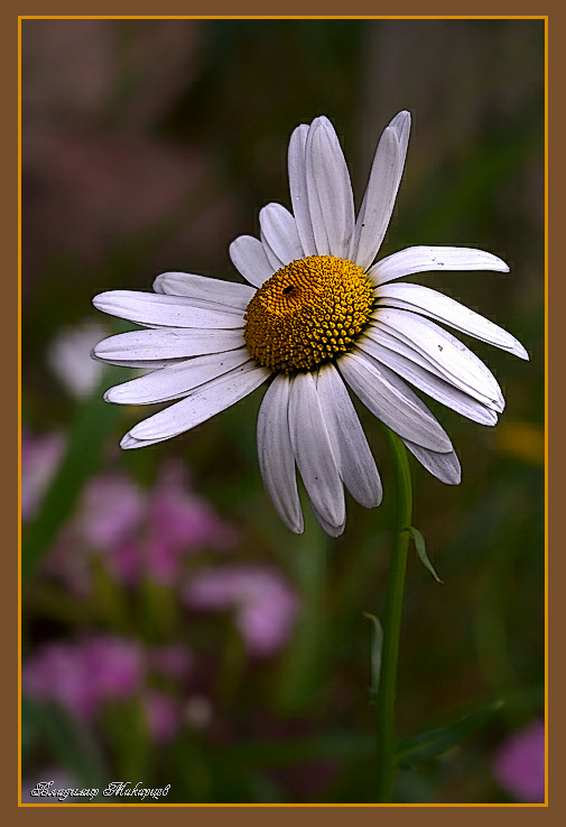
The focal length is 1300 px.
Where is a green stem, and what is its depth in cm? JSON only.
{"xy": [393, 621], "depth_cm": 18.5}
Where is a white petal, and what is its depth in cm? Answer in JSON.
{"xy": [315, 452], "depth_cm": 17.8}
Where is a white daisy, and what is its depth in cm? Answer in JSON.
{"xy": [313, 337], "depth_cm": 18.4}
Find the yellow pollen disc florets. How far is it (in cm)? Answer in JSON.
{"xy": [308, 313], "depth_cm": 18.3}
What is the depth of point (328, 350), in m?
0.184
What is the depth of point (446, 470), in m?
0.173
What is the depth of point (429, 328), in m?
0.177
